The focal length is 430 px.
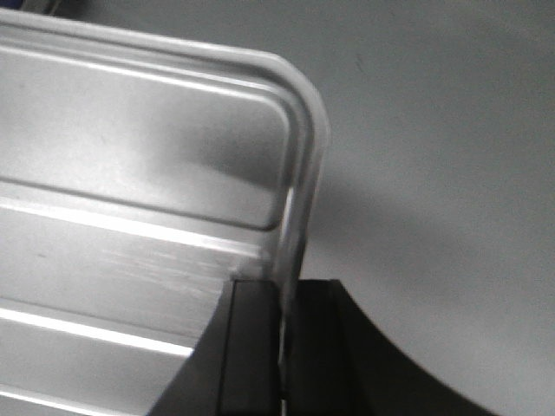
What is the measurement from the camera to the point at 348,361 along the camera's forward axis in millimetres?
77

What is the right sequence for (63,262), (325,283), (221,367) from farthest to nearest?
(63,262) > (325,283) > (221,367)

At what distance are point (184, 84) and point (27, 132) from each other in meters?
0.048

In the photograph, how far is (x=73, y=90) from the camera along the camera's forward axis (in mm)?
113

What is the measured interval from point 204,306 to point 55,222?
0.053 m

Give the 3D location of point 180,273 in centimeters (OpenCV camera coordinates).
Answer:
(-3.0, 2.5, 13.6)

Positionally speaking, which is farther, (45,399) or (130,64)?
(45,399)

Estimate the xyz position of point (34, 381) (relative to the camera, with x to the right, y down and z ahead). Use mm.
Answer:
(-86, 67, 153)

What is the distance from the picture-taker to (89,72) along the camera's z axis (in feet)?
0.364

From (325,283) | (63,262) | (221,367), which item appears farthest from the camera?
(63,262)

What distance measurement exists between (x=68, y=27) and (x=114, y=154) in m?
0.033

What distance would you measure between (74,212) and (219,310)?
0.065 m

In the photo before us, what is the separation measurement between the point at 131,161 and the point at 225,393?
0.071 metres

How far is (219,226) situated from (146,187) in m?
0.024

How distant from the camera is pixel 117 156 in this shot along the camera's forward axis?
0.388ft

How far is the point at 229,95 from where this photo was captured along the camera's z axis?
0.109 meters

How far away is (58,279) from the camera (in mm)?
143

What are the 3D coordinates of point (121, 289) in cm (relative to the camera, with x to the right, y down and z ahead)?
(-5.2, 3.2, 14.3)

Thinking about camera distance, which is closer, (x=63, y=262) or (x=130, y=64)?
(x=130, y=64)

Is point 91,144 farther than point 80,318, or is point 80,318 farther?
point 80,318

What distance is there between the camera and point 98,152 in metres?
0.118

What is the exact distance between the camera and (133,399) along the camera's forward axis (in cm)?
14.9

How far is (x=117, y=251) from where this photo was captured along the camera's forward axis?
0.137 meters
